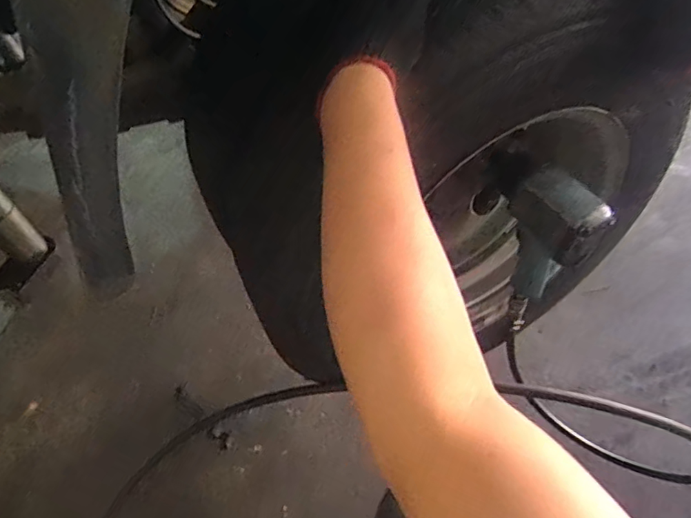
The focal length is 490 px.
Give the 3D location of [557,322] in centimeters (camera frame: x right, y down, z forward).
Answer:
(46.7, 14.0, 108.8)

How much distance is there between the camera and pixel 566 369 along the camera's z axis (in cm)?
102.8

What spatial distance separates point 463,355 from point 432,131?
257 millimetres

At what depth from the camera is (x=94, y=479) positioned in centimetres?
103.4

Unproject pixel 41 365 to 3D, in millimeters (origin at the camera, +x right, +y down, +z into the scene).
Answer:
(-667, 234, 1085)

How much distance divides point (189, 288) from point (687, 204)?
129.5cm

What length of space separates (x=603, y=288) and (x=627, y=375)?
0.691 ft

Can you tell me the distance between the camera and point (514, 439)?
0.24 metres

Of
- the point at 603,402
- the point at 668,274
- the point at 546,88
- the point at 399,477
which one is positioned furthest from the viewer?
the point at 668,274

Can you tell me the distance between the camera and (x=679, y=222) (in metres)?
1.26

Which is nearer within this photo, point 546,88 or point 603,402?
point 546,88

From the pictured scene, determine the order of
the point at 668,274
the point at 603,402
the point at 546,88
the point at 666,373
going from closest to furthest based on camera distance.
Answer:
the point at 546,88
the point at 603,402
the point at 666,373
the point at 668,274

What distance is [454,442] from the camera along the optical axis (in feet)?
0.74

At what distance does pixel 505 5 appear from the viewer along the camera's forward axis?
1.338 ft

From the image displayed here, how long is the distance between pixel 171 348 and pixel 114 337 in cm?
13.1

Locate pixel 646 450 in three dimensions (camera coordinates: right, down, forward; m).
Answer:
(0.527, 0.335, 0.865)

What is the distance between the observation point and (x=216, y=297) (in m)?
1.19

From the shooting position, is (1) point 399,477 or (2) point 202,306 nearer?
(1) point 399,477

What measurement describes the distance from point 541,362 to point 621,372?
16.1 centimetres

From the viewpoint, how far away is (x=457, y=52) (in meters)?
0.41

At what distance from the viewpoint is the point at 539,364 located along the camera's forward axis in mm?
1033

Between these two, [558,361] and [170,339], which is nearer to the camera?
[558,361]

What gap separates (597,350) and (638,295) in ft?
0.58
